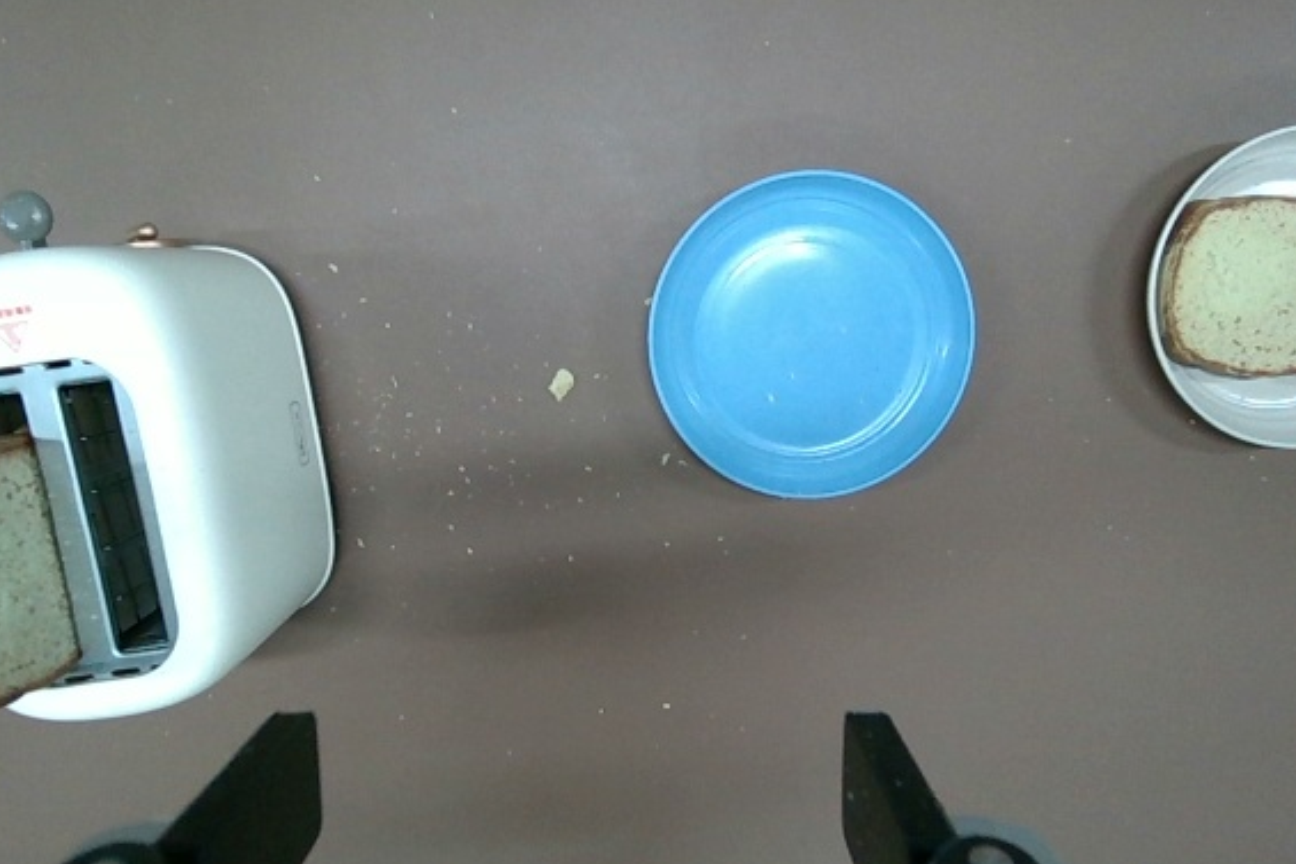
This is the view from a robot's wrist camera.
### Turning the image 90 degrees counterclockwise, in which half would the toaster land, bottom or top?
bottom

### From the camera's own point of view, is the toaster toward its right or left?
left

